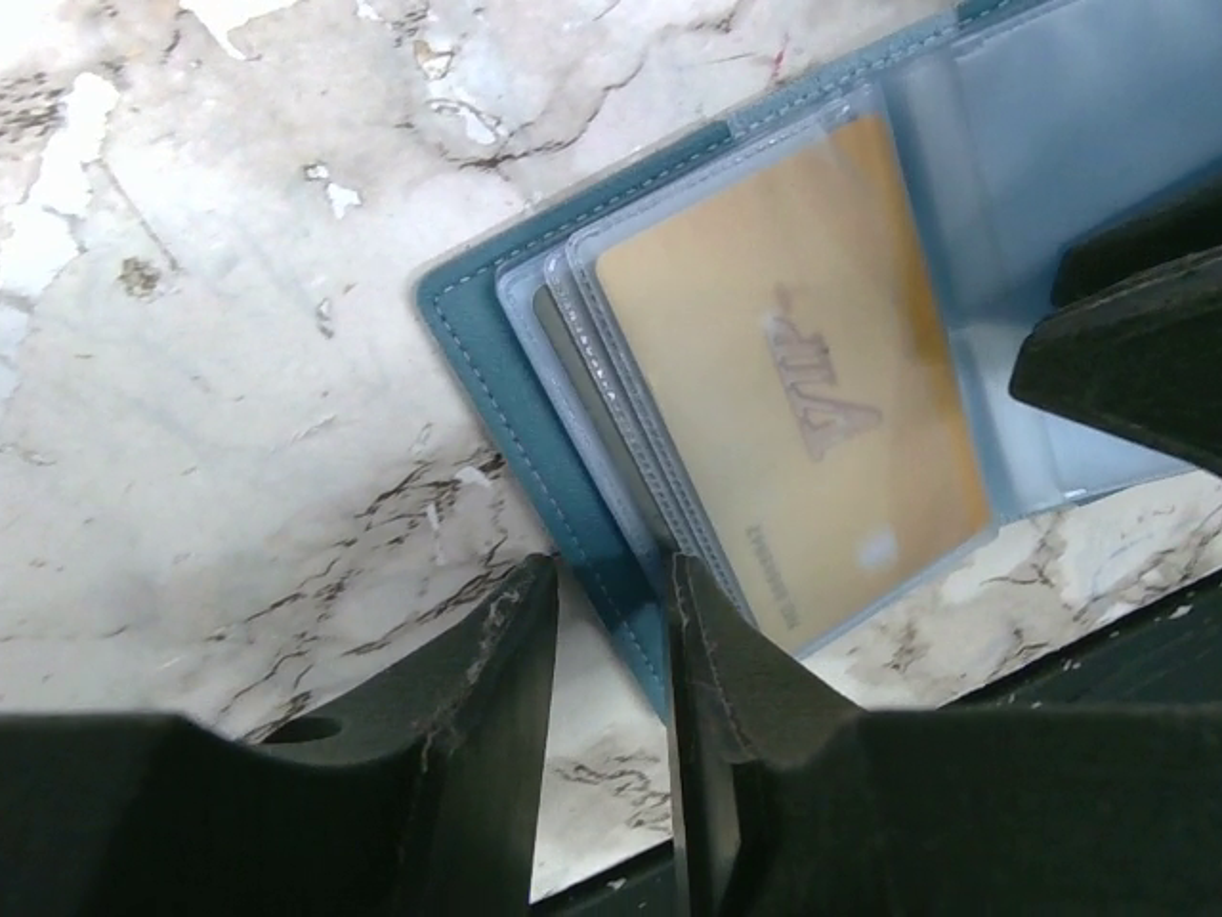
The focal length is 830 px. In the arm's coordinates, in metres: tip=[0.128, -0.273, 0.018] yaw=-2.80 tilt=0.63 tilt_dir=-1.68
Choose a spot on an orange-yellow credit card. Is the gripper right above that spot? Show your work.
Orange-yellow credit card: pixel (772, 287)
Spot straight below the gripper: (607, 564)
Gap right in the image ≈ 0.028 m
Gap up in the image ≈ 0.049 m
Image right, in the arm's axes = (cos(yaw), sin(yaw)) = (cos(-2.80), sin(-2.80)) = (-0.942, -0.335)
Image up, in the arm's axes = (-sin(yaw), cos(yaw)) = (0.335, -0.942)
Move = gap right × image right + gap up × image up = 0.028 × (-0.942, -0.335) + 0.049 × (0.335, -0.942) = (-0.010, -0.056) m
Target = tip + move = (0.128, -0.273) + (-0.010, -0.056) = (0.118, -0.329) m
Length of the move = √((-0.010)² + (-0.056)²) = 0.057 m
Lined up (within 0.02 m)? 0.057 ≥ 0.02, so no
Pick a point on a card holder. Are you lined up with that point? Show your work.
Card holder: pixel (1058, 104)
Spot straight below the gripper: (607, 564)
Gap right in the image ≈ 0.075 m
Gap up in the image ≈ 0.079 m
Image right, in the arm's axes = (cos(yaw), sin(yaw)) = (cos(-2.80), sin(-2.80)) = (-0.942, -0.335)
Image up, in the arm's axes = (-sin(yaw), cos(yaw)) = (0.335, -0.942)
Move = gap right × image right + gap up × image up = 0.075 × (-0.942, -0.335) + 0.079 × (0.335, -0.942) = (-0.044, -0.100) m
Target = tip + move = (0.128, -0.273) + (-0.044, -0.100) = (0.084, -0.373) m
Length of the move = √((-0.044)² + (-0.100)²) = 0.109 m
Lined up (within 0.02 m)? 0.109 ≥ 0.02, so no
